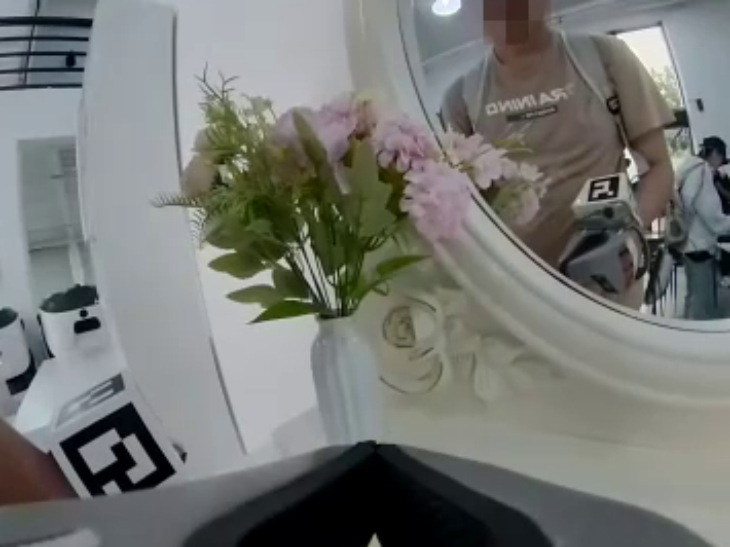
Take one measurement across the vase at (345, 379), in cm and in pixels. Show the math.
Real size ~ 5.5 cm
Edges: (315, 385), (377, 374)
Size in pixels = sqrt((377 - 315)**2 + (385 - 374)**2) = 63 px
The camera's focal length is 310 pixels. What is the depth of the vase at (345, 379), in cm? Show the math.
Depth = focal length * real size / size in pixels = 310 * 5.5 / 63 = 27.1 cm
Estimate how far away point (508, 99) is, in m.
0.226
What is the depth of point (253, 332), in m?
0.664
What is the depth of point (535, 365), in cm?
23.7
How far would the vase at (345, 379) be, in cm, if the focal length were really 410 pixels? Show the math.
Depth = focal length * real size / size in pixels = 410 * 5.5 / 63 = 35.8 cm
